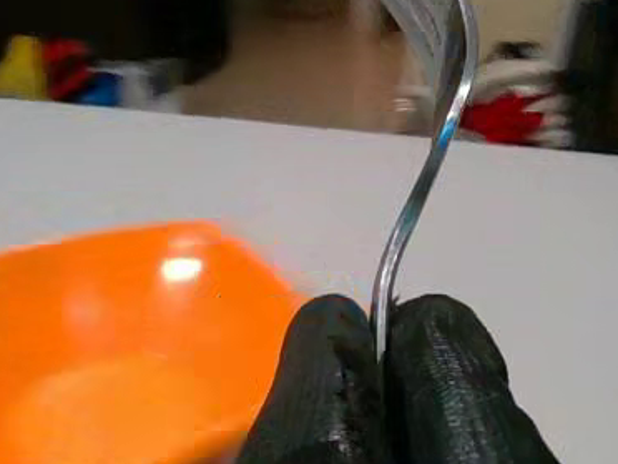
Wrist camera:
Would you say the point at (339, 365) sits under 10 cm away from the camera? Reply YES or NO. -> YES.
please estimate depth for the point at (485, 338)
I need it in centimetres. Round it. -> 8 cm.
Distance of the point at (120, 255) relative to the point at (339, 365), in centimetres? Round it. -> 29 cm.
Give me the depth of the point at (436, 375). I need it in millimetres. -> 73 mm.
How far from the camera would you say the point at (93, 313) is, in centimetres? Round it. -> 34 cm.
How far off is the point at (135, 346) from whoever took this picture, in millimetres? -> 339 mm.
